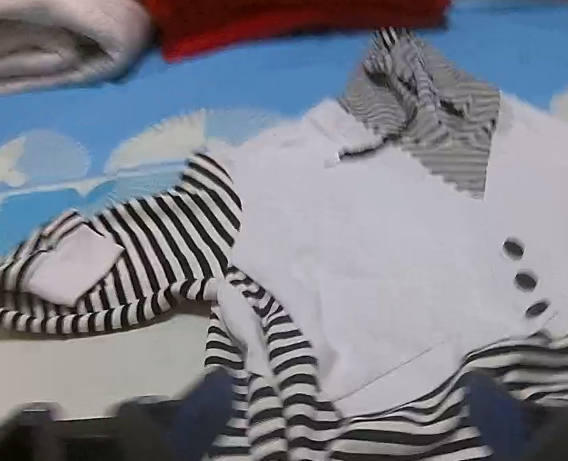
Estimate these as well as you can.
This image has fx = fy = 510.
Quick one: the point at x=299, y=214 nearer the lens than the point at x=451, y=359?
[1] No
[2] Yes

1

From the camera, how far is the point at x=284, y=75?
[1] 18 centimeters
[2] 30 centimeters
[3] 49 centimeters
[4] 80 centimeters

4

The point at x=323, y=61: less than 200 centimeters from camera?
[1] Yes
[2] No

1

